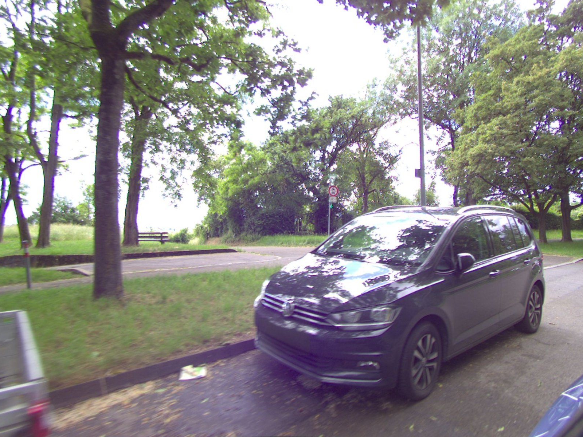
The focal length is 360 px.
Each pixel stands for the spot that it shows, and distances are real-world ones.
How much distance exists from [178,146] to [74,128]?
12.0 metres

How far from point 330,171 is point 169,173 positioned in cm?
1414

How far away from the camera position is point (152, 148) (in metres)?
15.9

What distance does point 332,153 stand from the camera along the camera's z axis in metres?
29.0

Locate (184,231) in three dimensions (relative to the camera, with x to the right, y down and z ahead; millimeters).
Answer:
(-18794, 2125, 63220)

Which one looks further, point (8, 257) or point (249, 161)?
point (249, 161)

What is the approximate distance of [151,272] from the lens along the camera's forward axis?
9.34 meters

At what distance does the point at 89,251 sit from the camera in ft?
51.8

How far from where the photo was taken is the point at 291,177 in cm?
3102

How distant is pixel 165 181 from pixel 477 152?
13499 mm

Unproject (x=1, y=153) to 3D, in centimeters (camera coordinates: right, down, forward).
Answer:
(-1441, -313, 1759)

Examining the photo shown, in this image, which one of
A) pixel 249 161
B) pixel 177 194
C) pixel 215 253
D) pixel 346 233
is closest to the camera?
pixel 346 233

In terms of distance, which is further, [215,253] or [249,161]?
[249,161]

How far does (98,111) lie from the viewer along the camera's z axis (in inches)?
211

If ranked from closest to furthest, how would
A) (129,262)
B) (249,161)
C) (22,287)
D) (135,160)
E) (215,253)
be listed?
(22,287)
(129,262)
(215,253)
(135,160)
(249,161)

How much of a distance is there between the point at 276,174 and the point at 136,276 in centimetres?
1758

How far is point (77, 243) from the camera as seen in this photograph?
67.1ft

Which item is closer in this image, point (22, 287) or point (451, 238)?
point (451, 238)

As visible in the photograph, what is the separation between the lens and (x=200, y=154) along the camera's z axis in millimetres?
17938

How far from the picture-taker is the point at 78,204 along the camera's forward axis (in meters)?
39.7

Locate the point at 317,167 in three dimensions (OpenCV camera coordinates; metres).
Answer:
(1.88, -3.55, 26.15)

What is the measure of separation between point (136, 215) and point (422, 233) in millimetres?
14814

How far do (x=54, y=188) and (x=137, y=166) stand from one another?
48.3m
